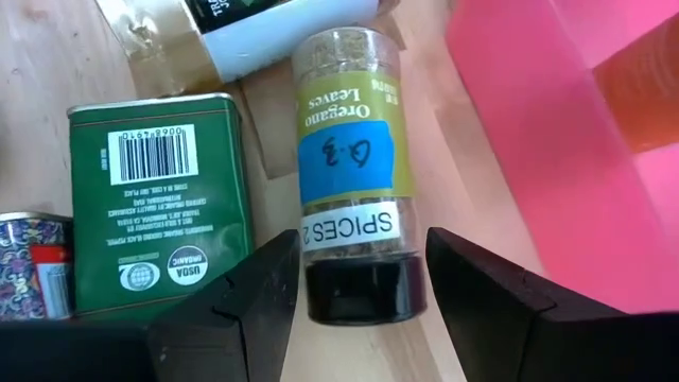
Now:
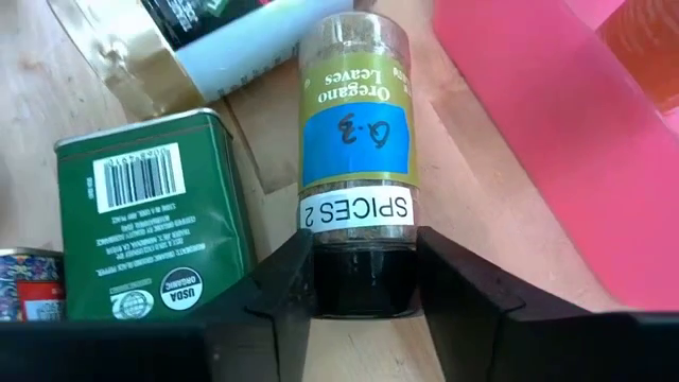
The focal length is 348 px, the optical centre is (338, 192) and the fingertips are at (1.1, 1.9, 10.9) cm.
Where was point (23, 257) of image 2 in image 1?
[36, 221]
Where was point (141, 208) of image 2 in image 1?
[154, 185]
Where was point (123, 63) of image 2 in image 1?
[150, 40]
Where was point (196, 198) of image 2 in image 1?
[208, 182]
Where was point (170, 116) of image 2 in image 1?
[188, 96]
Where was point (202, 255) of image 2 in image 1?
[209, 236]
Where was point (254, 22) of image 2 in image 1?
[279, 16]
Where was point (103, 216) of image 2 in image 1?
[115, 189]
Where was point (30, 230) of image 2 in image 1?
[27, 187]
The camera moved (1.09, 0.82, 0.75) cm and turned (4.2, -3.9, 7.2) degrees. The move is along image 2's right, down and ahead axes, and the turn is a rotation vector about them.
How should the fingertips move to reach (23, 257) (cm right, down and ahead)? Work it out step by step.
Same point in image 1: (36, 221)
Lens distortion: small
With the camera's turn undone = (36, 221) rotated by (-4.2, 3.9, -7.2) degrees = (79, 279)
Shift in x = 79 - 23 = 56 px
Pixels from centre = 79 - 338 = -259 px
Depth = (focal length * move right - pixels from centre * move ahead) / shift = (348 * 1.09 - (-259) * 0.75) / 56 = (379.32 - (-194.25)) / 56 = 573.57 / 56 = 10.2 cm
Right of the camera: about -9.4 cm
Down from the camera: about 1.9 cm
Offset = (right, down, depth) - fingertips = (-9.4, 1.9, 10.2) - (1.1, 1.9, 10.9) = (-10.5, 0.0, -0.7) cm
If I closed now, would that point be between the fingertips? no
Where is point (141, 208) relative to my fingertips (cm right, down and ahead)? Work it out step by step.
Same point in image 1: (154, 185)
Lens distortion: small
With the camera's turn undone = (154, 185) rotated by (-4.2, 3.9, -7.2) degrees = (185, 231)
Shift in x = 185 - 141 = 44 px
Pixels from centre = 185 - 338 = -153 px
Depth = (focal length * move right - pixels from centre * move ahead) / shift = (348 * 1.09 - (-153) * 0.75) / 44 = (379.32 - (-114.75)) / 44 = 494.07 / 44 = 11.2 cm
Right of the camera = (x - centre x) * depth / focal length = (141 - 338) * 11.2 / 348 = -6.3 cm
Down from the camera = (y - centre y) * depth / focal length = (208 - 192) * 11.2 / 348 = 0.5 cm
Offset = (right, down, depth) - fingertips = (-6.3, 0.5, 11.2) - (1.1, 1.9, 10.9) = (-7.4, -1.4, 0.3) cm
If I closed now, would that point be between the fingertips? no
